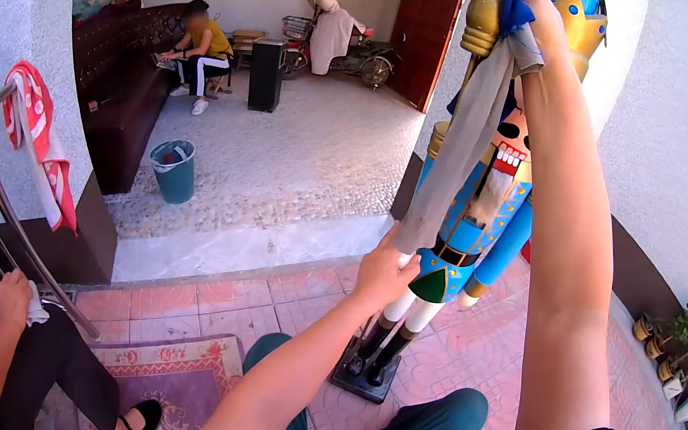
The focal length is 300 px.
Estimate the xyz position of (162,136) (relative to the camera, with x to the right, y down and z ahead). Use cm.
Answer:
(-130.7, -55.9, 177.2)

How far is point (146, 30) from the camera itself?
87.08 inches

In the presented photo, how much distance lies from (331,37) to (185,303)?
101.47 inches

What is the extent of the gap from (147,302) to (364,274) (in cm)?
97.0

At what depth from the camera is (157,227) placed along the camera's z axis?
1206 mm

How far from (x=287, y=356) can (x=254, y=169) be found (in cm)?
153.1

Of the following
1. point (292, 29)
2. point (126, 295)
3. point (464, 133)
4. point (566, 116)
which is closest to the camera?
point (566, 116)

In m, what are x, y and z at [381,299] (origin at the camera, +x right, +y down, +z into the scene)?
(0.053, 0.120, 0.406)

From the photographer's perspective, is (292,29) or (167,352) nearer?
(167,352)

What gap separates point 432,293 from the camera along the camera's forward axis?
53.6cm

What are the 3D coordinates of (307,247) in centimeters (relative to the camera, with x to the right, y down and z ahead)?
(-16.7, 15.0, 132.6)

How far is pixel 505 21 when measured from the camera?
0.184 metres

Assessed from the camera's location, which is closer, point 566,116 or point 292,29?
point 566,116

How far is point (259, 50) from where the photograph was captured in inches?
77.63

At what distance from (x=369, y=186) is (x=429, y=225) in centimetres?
146.7

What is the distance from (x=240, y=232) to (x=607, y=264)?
1342 mm

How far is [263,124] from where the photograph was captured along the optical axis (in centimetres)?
214.6

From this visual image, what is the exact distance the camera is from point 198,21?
1.874 meters

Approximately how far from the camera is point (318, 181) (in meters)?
1.741

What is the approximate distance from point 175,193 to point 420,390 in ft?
4.502

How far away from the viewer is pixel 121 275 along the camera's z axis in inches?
38.12

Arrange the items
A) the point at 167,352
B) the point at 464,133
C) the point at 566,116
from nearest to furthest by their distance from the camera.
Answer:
the point at 566,116 → the point at 464,133 → the point at 167,352

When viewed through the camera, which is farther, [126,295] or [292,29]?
[292,29]
